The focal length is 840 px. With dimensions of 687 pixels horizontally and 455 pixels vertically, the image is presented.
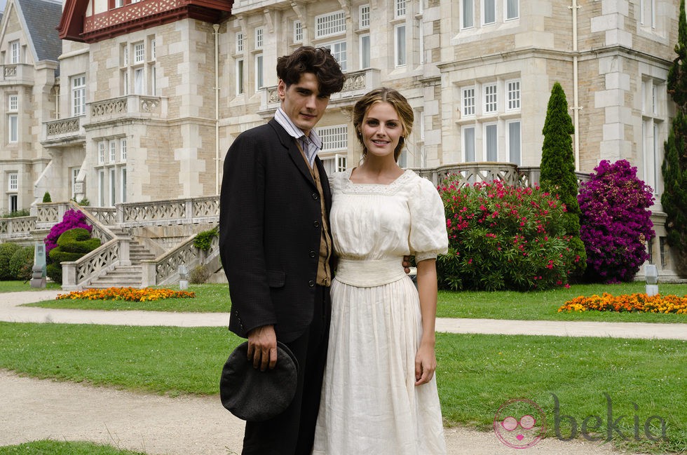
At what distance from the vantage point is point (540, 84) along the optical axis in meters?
19.7

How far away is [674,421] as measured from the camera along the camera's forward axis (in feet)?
19.4

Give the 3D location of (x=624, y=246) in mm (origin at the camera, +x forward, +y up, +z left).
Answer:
(18344, -415, -6154)

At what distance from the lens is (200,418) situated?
6.73m

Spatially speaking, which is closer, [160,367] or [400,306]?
[400,306]

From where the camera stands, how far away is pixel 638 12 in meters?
20.5

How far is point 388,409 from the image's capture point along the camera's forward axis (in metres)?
4.09

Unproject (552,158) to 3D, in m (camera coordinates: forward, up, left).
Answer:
(18.17, 1.51, -4.54)

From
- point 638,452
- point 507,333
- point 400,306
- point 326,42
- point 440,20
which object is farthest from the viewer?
point 326,42

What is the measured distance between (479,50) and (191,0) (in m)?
12.4

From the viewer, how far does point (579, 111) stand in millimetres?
20031

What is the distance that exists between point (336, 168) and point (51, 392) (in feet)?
60.0

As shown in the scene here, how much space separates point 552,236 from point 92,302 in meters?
10.0

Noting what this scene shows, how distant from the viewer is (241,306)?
383 cm

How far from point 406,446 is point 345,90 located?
2132 centimetres

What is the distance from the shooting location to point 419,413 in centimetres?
418

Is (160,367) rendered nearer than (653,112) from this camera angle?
Yes

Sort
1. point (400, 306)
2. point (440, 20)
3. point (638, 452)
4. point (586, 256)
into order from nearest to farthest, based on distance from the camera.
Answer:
point (400, 306) → point (638, 452) → point (586, 256) → point (440, 20)

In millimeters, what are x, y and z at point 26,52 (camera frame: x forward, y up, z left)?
(39312, 8200, 14869)

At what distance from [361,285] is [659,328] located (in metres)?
8.21

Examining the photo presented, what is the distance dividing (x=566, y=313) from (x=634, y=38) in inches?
395

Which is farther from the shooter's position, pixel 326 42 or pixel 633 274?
pixel 326 42

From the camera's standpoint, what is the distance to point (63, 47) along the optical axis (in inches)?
1427
